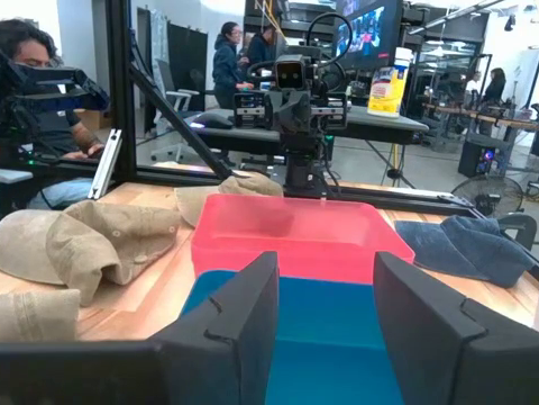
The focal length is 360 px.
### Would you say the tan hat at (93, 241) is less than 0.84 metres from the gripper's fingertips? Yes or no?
yes

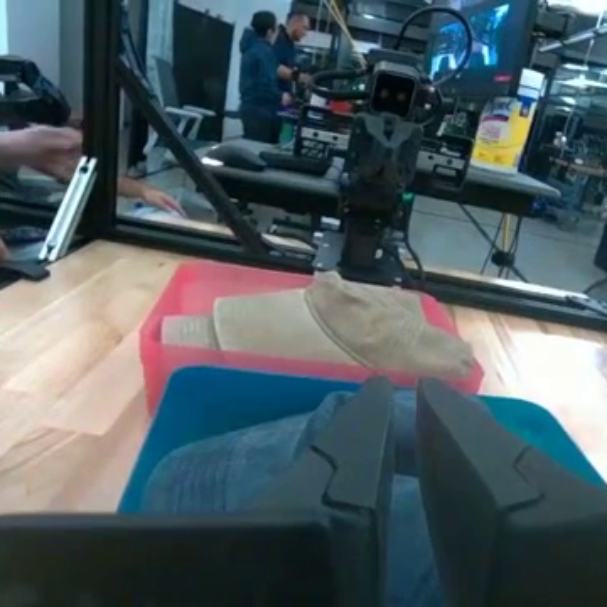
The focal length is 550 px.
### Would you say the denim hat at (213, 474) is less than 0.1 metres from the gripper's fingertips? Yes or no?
no

